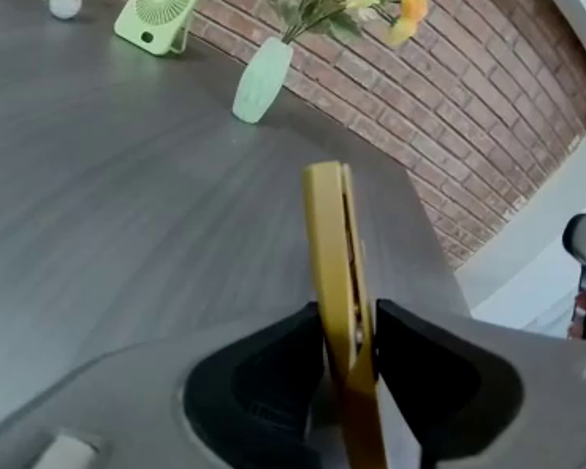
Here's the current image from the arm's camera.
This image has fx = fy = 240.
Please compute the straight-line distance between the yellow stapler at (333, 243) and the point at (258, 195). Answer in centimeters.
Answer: Around 17.3 cm.
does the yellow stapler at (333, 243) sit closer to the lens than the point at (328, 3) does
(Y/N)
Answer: Y.
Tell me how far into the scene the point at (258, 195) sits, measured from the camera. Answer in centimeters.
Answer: 25.3 cm from the camera.
